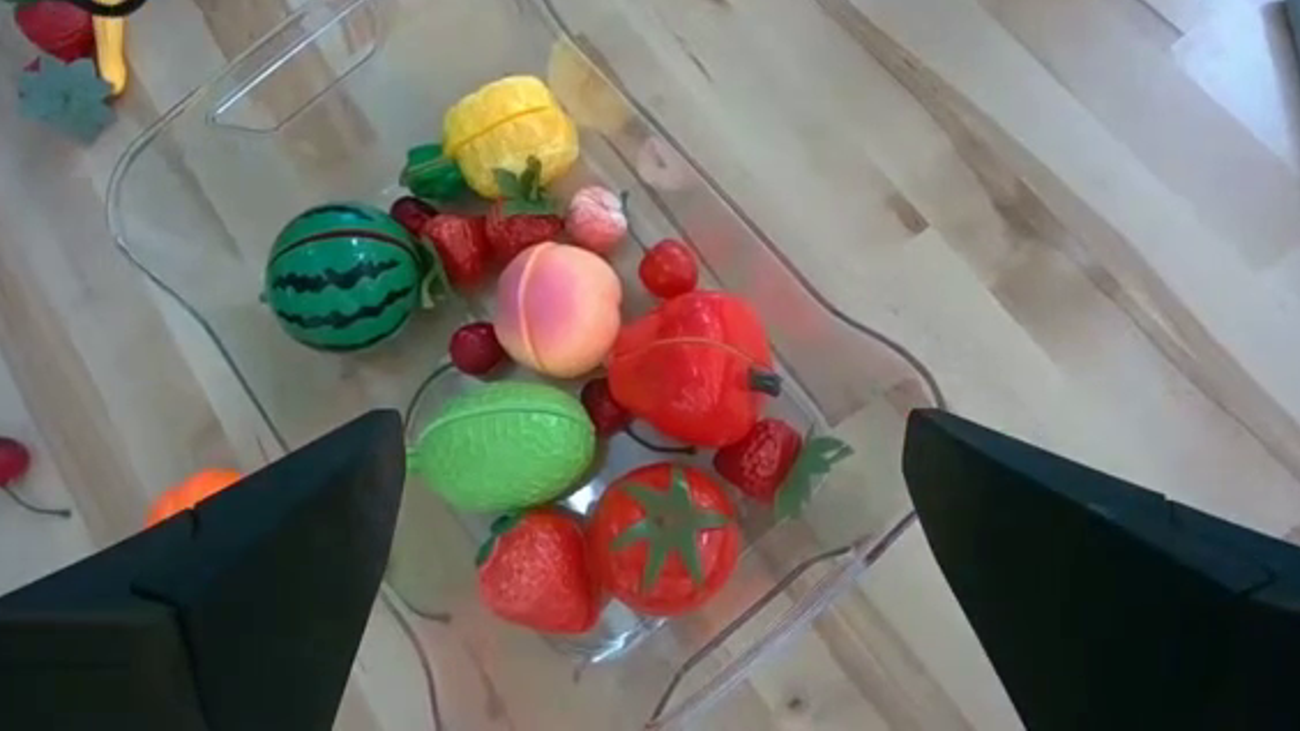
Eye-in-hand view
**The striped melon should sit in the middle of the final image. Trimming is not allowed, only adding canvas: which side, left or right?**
Left

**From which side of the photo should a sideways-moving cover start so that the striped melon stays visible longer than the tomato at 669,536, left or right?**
Right

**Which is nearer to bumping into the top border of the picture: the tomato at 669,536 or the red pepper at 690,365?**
The red pepper

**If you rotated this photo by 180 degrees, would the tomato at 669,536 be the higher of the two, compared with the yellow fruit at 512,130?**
Yes

